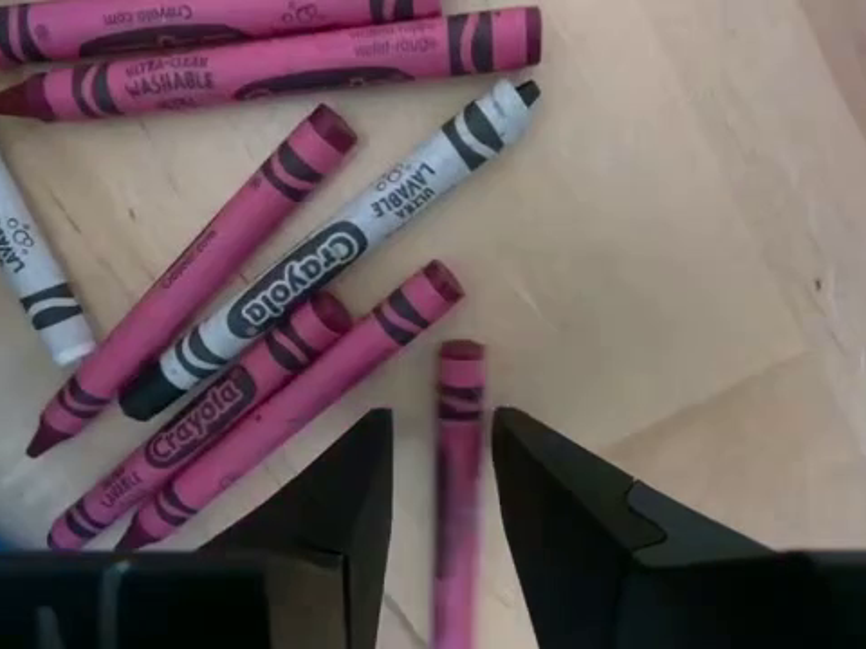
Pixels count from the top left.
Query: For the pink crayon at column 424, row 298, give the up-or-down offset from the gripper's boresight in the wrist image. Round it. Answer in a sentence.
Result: For the arm to point straight at the pink crayon at column 424, row 298, its up/down shift in the gripper's own frame is 0.03 m up.
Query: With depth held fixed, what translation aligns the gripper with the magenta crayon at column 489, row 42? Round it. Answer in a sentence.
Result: The sideways and vertical offset from the gripper's axis to the magenta crayon at column 489, row 42 is 0.00 m right and 0.07 m up.
